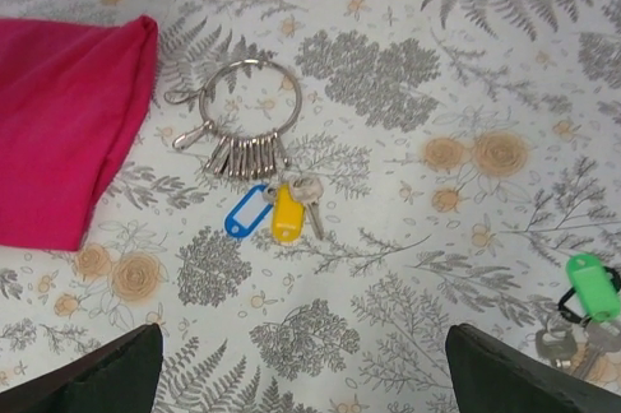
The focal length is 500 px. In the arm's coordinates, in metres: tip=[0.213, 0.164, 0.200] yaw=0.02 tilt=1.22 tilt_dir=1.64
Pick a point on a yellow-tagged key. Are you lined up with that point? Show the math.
Yellow-tagged key: at (287, 214)
Going straight down, the gripper lands at: (351, 396)
Error right in the image ≈ -0.042 m
Error up in the image ≈ 0.132 m
Image right, in the arm's axes = (cos(yaw), sin(yaw)) = (cos(0.02), sin(0.02)) = (1.000, 0.020)
Image up, in the arm's axes = (-sin(yaw), cos(yaw)) = (-0.020, 1.000)
Move = error right · image right + error up · image up = -0.042 · (1.000, 0.020) + 0.132 · (-0.020, 1.000) = (-0.045, 0.131) m
New position = tip + move = (0.213, 0.164) + (-0.045, 0.131) = (0.168, 0.295) m
Distance to move = √((-0.045)² + 0.131²) = 0.139 m
Lined up (within 0.02 m)? 0.139 ≥ 0.02, so no
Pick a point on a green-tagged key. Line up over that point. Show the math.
Green-tagged key: at (591, 279)
Going straight down, the gripper lands at: (351, 396)
Error right in the image ≈ 0.160 m
Error up in the image ≈ 0.072 m
Image right, in the arm's axes = (cos(yaw), sin(yaw)) = (cos(0.02), sin(0.02)) = (1.000, 0.020)
Image up, in the arm's axes = (-sin(yaw), cos(yaw)) = (-0.020, 1.000)
Move = error right · image right + error up · image up = 0.160 · (1.000, 0.020) + 0.072 · (-0.020, 1.000) = (0.159, 0.075) m
New position = tip + move = (0.213, 0.164) + (0.159, 0.075) = (0.372, 0.239) m
Distance to move = √(0.159² + 0.075²) = 0.176 m
Lined up already (within 0.02 m)? 0.176 ≥ 0.02, so no
